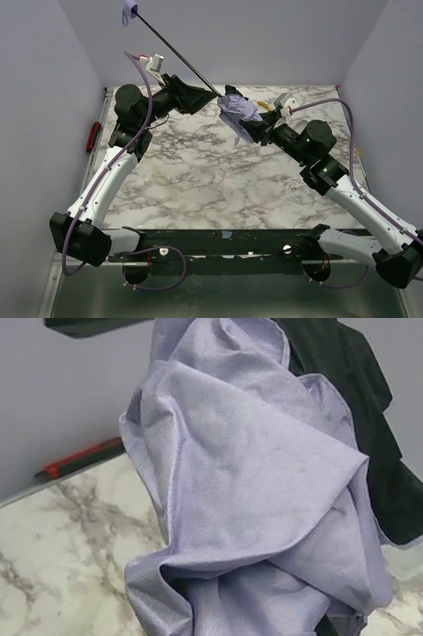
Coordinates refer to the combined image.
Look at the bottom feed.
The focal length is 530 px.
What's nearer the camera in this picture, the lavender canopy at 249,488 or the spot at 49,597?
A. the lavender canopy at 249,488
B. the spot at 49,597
A.

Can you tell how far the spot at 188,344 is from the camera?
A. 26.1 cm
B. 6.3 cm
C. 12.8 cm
C.

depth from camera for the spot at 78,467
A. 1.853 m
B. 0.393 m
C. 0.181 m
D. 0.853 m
D.

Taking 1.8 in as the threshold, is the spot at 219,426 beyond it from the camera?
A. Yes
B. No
A.

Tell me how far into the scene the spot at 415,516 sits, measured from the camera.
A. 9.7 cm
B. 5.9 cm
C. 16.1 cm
C.

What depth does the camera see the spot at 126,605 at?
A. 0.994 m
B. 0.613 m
B.

